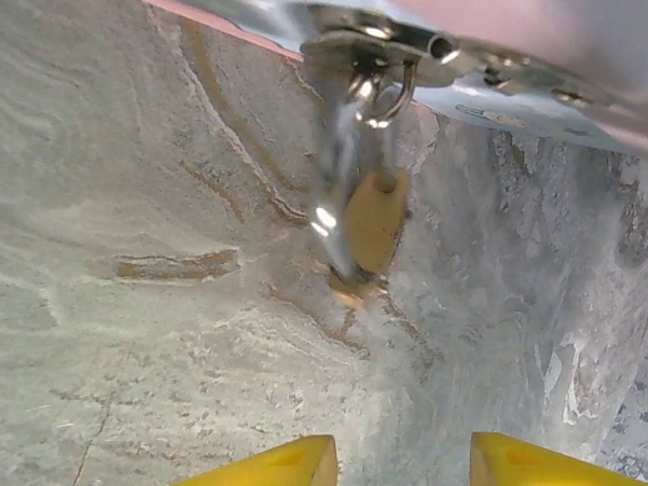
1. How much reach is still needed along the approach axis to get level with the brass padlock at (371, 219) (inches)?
It's 2.3 inches.
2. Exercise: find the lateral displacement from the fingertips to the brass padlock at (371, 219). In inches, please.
Probably 0.3 inches to the left.
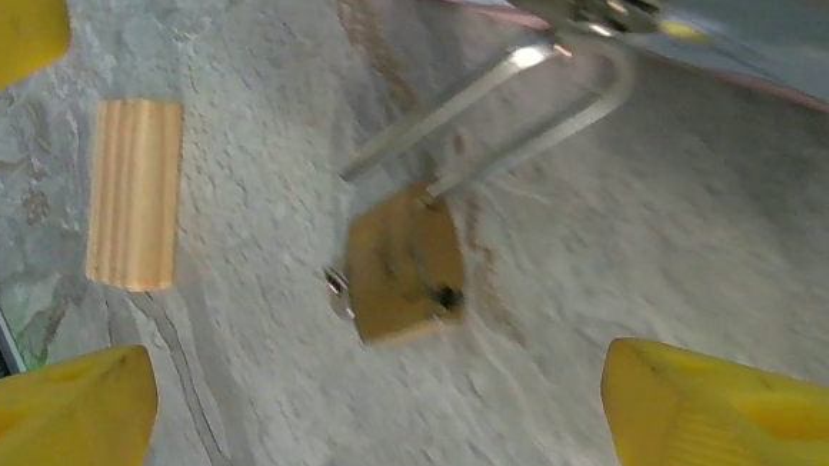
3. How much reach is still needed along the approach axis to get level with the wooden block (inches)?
It's 3.3 inches.
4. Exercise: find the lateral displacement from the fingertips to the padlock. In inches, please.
Probably 0.2 inches to the right.
